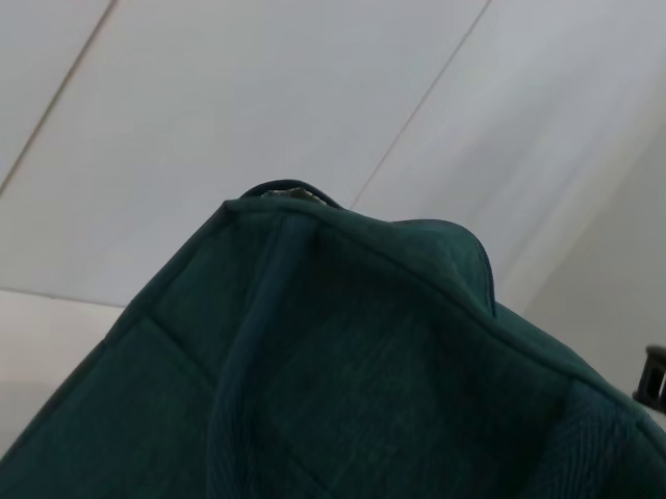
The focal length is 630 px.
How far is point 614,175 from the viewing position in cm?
149.7

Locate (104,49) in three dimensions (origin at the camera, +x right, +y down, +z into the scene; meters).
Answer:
(-0.134, -0.124, 0.388)

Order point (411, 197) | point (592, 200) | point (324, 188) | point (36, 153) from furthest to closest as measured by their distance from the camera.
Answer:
point (592, 200) > point (411, 197) > point (324, 188) > point (36, 153)

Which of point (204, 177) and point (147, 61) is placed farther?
point (204, 177)

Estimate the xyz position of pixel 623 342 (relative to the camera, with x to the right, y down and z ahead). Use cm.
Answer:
(73.3, 22.2, 157.8)

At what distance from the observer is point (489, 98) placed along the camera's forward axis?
2.624 feet

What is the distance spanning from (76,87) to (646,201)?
1.50 m

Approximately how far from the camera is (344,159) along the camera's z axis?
2.109ft

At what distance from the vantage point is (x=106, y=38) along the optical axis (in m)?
0.39

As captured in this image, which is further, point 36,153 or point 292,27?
point 292,27

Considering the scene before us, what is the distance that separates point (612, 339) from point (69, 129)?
4.918 feet

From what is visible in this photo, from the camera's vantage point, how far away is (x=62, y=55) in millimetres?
371

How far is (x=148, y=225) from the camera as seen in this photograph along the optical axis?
1.631ft

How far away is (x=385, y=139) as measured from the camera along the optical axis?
0.68 metres

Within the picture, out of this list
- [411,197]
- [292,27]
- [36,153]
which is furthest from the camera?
[411,197]

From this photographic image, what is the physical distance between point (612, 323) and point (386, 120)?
1.18 meters

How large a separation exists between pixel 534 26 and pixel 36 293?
2.081ft

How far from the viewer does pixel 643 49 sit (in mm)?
1120

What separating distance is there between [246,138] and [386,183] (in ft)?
0.83

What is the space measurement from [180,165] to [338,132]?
0.594 ft

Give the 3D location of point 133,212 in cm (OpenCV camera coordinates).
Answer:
(-14.5, -3.0, 48.0)

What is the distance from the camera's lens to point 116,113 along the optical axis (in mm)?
419
